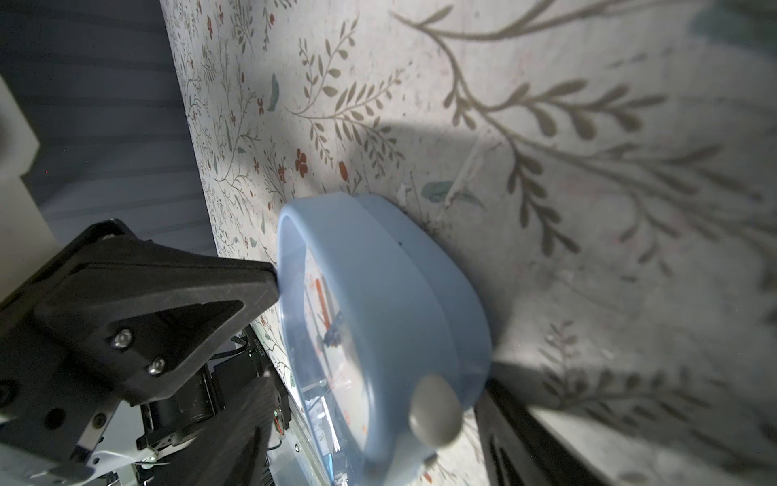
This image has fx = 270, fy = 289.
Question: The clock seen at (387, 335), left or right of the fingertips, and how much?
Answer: 0.002 metres right

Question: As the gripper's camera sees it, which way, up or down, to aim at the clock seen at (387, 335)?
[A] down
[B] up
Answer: [B]

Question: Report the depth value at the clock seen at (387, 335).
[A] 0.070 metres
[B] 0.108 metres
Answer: [A]

